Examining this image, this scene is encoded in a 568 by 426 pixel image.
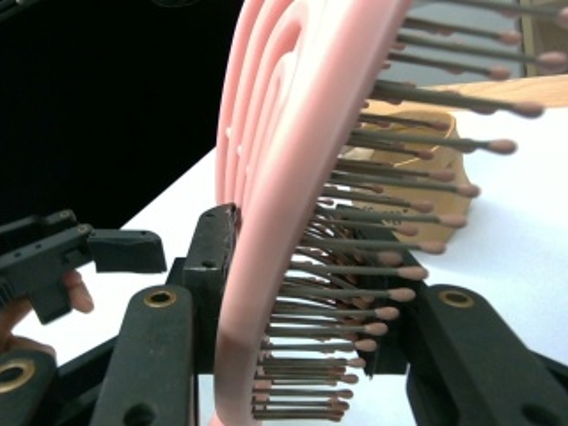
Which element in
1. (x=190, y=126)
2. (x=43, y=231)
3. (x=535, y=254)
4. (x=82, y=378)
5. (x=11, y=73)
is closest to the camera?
(x=82, y=378)

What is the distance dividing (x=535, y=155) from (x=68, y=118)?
117.3 centimetres

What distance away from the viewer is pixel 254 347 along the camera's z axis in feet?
0.214

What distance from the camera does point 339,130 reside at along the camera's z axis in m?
0.050

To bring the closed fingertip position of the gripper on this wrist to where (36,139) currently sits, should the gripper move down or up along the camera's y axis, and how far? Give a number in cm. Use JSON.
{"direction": "up", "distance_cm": 21.6}

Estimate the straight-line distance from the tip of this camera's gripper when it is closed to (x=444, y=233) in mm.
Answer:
198

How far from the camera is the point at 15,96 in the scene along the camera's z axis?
988 mm

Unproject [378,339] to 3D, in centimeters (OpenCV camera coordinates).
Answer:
(2.0, 2.7, 8.4)

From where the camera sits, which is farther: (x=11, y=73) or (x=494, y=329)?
(x=11, y=73)

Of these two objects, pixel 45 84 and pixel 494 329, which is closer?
pixel 494 329

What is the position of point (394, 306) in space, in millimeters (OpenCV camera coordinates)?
(23, 19, 82)

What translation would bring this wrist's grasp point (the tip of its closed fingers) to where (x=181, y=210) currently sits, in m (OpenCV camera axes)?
(-0.134, -0.010, 0.386)

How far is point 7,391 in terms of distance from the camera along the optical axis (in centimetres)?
5.0

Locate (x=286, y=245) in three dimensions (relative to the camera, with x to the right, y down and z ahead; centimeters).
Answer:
(0.0, 0.5, 5.6)

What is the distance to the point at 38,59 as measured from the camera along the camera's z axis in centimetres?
102.2

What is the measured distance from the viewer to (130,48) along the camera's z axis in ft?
4.041

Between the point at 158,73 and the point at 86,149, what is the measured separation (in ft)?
1.253

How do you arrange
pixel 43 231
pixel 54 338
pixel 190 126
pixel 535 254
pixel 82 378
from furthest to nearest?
1. pixel 190 126
2. pixel 54 338
3. pixel 535 254
4. pixel 43 231
5. pixel 82 378

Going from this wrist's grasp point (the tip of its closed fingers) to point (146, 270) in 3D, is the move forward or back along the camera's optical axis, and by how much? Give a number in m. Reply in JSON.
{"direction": "forward", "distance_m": 0.093}

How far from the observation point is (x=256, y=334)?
6.4cm

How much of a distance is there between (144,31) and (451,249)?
1.314 meters

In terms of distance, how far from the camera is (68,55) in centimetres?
108.3

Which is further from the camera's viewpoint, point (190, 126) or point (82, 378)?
point (190, 126)

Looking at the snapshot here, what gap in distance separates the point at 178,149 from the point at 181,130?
7.5cm

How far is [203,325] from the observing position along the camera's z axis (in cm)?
7.5

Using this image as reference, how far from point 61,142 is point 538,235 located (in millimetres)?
1194

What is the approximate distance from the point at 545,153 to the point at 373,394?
0.229 metres
